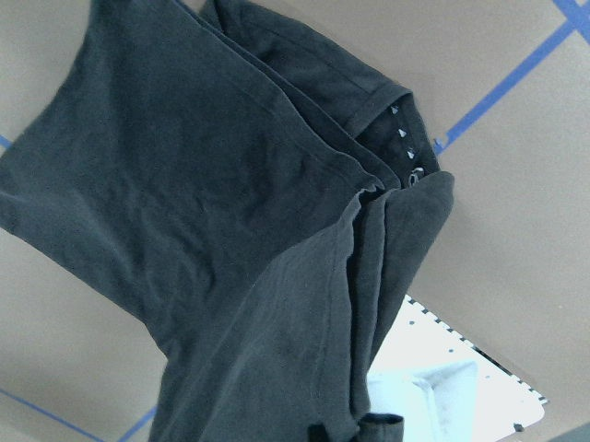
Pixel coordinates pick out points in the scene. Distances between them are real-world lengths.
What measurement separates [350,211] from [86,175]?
10.90 inches

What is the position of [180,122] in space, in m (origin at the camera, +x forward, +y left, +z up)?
(0.360, 0.098, 0.082)

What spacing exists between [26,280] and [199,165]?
272mm

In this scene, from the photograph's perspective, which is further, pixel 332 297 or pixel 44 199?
pixel 44 199

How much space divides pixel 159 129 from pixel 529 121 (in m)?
0.305

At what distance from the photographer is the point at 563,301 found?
1.405ft

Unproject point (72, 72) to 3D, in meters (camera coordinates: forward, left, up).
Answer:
(0.345, 0.181, 0.120)

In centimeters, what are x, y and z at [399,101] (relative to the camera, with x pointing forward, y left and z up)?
(33.7, -8.2, 9.3)

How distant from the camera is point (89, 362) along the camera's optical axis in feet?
1.798

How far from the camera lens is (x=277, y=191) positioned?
1.244 feet

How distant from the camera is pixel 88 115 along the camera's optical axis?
0.359 meters

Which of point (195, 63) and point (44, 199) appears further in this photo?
point (44, 199)

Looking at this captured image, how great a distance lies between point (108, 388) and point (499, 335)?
49.5 cm

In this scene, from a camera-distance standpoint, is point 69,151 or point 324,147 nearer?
point 324,147

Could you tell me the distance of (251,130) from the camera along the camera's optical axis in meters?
0.355

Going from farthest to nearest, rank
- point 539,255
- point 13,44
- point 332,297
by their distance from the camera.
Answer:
point 539,255
point 13,44
point 332,297

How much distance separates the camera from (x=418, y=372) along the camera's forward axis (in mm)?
487

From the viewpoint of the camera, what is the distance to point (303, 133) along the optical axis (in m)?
0.347

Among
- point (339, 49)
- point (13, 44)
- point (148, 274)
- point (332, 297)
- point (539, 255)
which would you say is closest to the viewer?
point (332, 297)

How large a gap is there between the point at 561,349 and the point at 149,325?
45.4cm

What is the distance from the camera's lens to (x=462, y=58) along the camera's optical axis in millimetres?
323

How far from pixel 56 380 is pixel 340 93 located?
1.754 feet

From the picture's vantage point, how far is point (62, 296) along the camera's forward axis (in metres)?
0.492
